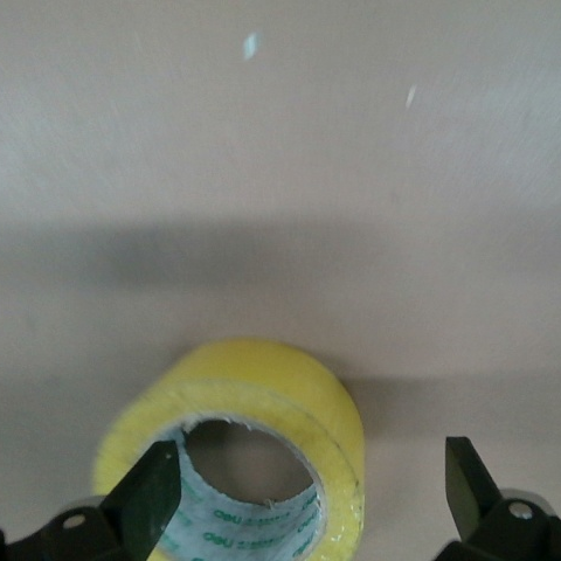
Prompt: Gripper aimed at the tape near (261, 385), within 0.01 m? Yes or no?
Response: No.

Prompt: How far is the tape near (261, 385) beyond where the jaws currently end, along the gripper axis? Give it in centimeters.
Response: About 0.5 cm along the axis.

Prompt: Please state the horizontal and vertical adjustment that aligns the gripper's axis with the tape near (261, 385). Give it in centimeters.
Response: The gripper should go 1.9 cm left and 2.2 cm up.

